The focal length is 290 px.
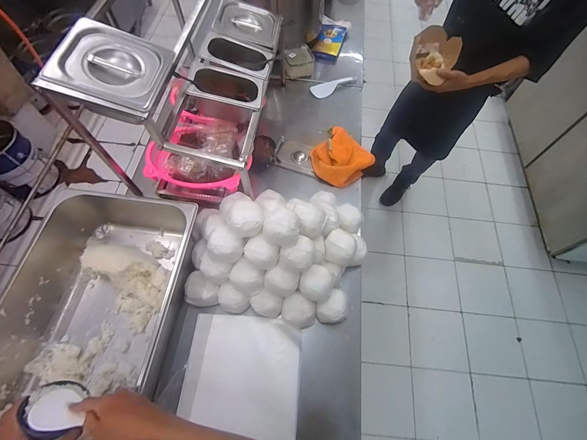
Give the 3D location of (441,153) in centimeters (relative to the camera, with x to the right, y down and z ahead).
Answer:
(71.5, -32.1, 137.1)

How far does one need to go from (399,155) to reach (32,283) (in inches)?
71.98

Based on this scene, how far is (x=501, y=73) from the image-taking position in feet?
2.918

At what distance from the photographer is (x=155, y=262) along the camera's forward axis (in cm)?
76.2

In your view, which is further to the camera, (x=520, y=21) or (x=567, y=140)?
(x=567, y=140)

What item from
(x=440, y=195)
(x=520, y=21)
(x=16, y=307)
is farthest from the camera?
(x=440, y=195)

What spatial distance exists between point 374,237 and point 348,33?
1.181m

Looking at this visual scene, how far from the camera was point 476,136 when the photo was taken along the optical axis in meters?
2.154

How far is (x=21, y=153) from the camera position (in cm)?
169.0

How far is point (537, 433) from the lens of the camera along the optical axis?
50.62 inches

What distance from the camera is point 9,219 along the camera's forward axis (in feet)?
5.581

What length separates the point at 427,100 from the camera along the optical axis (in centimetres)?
131.7

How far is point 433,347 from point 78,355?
5.075 feet

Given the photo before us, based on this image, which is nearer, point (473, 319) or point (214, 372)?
point (214, 372)

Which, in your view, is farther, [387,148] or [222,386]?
[387,148]

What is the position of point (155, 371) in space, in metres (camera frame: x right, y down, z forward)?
(-0.309, 0.343, 0.673)

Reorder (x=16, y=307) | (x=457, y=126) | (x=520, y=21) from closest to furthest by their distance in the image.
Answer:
1. (x=16, y=307)
2. (x=520, y=21)
3. (x=457, y=126)

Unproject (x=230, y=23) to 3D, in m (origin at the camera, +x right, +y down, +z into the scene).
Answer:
(-0.176, -0.559, 0.846)

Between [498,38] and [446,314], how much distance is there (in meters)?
1.321

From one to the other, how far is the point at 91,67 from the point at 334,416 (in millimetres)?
861

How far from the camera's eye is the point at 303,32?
1134 millimetres

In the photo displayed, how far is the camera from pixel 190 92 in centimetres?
68.7

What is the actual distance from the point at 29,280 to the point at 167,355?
12.94 inches
